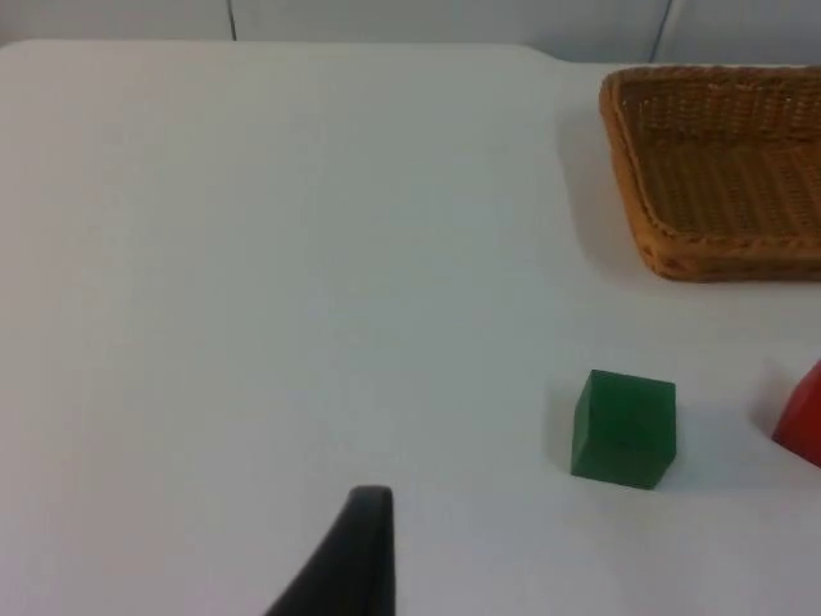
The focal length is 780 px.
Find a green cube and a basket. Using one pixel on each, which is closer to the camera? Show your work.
Green cube: at (624, 427), depth ≈ 44.8 cm
Basket: at (667, 244), depth ≈ 51.5 cm
Comparison: 44.8 < 51.5
Closer to the camera: green cube
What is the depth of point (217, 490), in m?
0.461
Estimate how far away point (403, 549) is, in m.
0.446
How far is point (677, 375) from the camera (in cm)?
52.9
